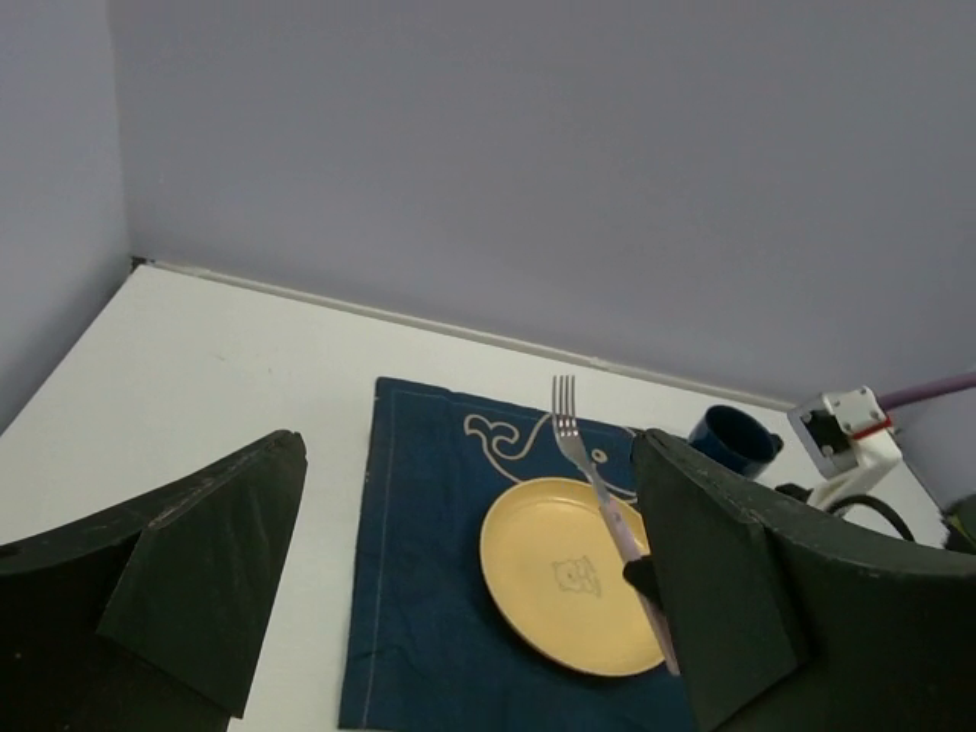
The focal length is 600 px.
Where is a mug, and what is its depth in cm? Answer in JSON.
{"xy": [726, 435], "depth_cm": 70.3}
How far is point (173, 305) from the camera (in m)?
0.661
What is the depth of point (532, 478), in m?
0.628
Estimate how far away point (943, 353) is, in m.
0.877
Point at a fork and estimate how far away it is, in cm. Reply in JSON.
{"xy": [565, 385], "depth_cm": 76.8}
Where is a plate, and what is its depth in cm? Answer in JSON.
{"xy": [551, 560], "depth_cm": 55.3}
